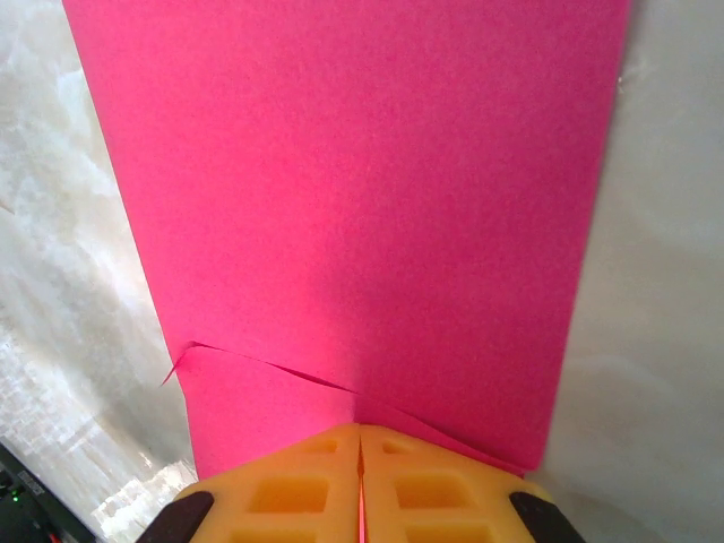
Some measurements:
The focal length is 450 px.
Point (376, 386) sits 8 centimetres from the camera.
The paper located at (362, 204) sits 7 centimetres from the camera.
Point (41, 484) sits 38 centimetres from the camera.
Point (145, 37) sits 8 centimetres from the camera.
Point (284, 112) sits 7 centimetres from the camera.
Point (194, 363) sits 12 centimetres from the camera.
